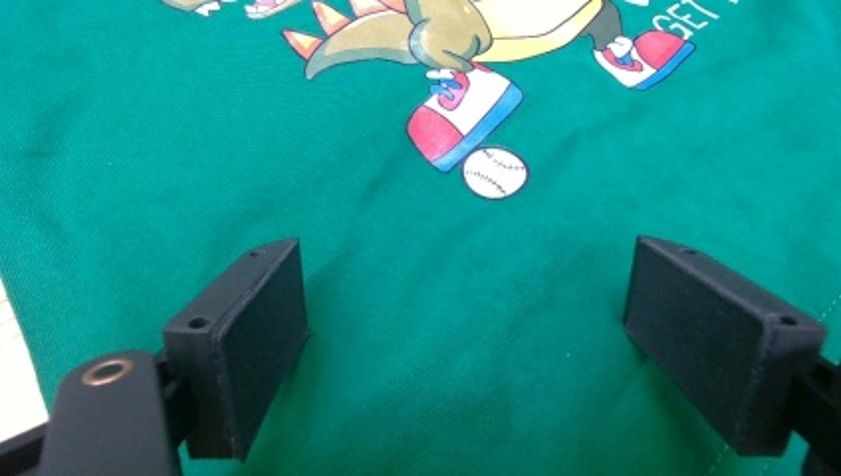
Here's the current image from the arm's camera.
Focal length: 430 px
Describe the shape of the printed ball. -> The printed ball is round.
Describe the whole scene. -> A green fabric with a cartoon print covers most of the view. The print shows part of a creature with a spiked tail wearing red, white and blue shoes, with a baseball by one foot and some white lettering nearby. Two dark gripper jaws reach in from the lower left and right.
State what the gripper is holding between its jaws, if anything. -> Nothing; the jaws are open.
How broad is the small baseball at (496, 171)? I need it in centimetres. -> ~1.8cm
